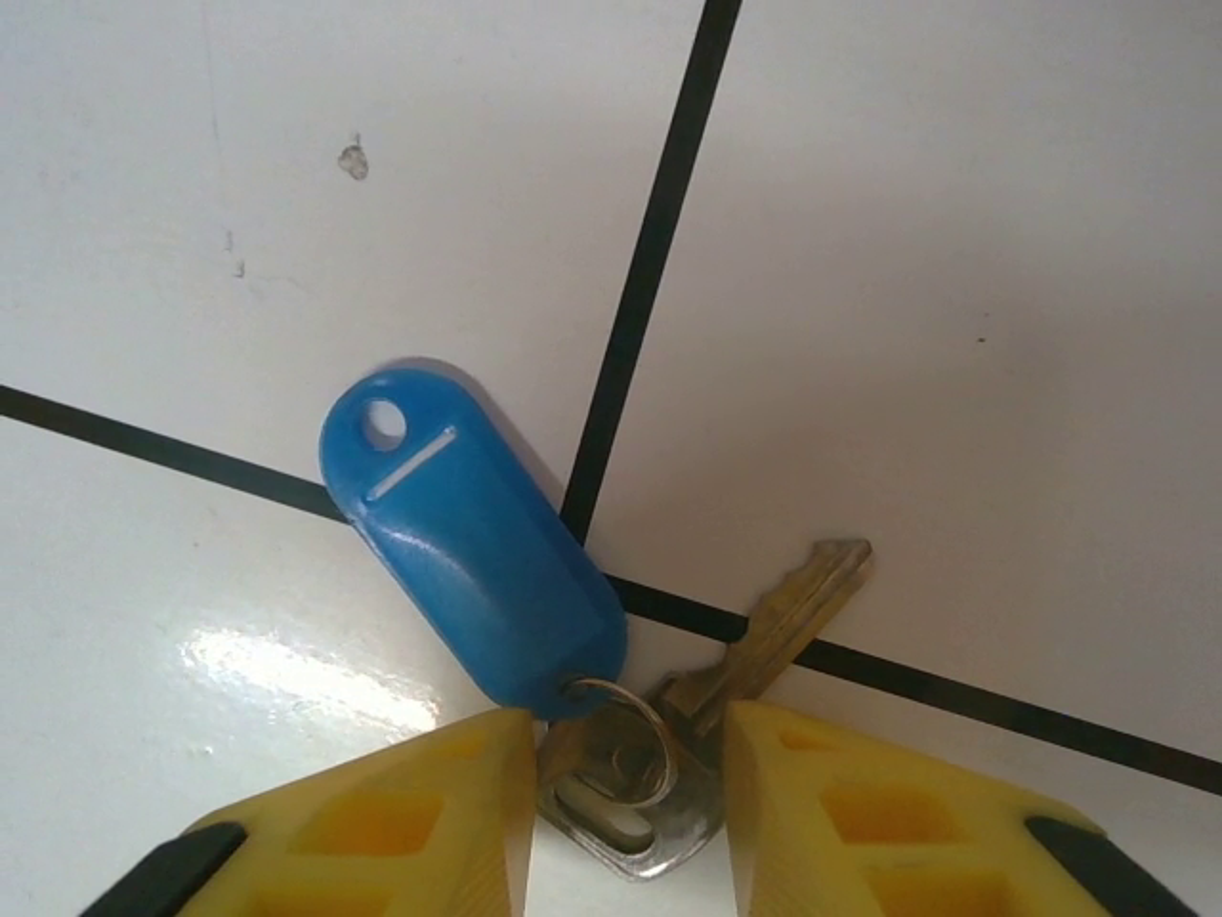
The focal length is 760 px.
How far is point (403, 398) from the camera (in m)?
0.091
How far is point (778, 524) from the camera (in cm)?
9.1
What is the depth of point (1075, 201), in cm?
8.2
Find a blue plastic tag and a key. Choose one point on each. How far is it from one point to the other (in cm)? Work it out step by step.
Blue plastic tag: pixel (443, 505), depth ≈ 9.1 cm
Key: pixel (600, 763), depth ≈ 9.6 cm
Difference in the image plane ≈ 3.8 cm
Depth difference = 9.6 - 9.1 = 0.5 cm
Distance = sqrt(difference in the image plane^2 + depth difference^2) = sqrt(3.8^2 + 0.5^2) = 3.8 cm
